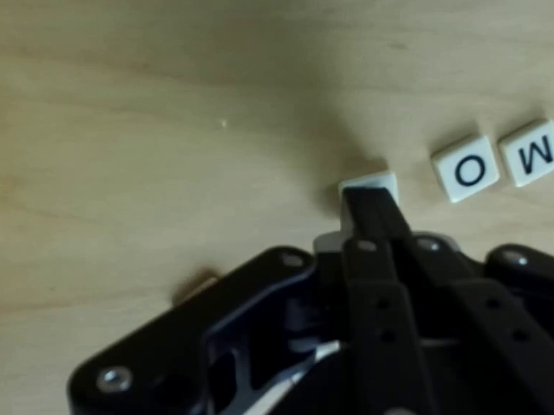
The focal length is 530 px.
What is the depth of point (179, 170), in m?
0.160
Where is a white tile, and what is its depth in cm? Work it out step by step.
Location: (464, 163)
Endpoints: (440, 181), (493, 154)
Size in the image = √((493 − 440)² + (181 − 154)²) = 59 px
Real size ≈ 2.0 cm
Depth = focal length × real size ÷ size in the image = 530 × 2.0 ÷ 59 = 18.0 cm
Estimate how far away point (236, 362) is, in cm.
10.2
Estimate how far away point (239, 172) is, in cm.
16.5
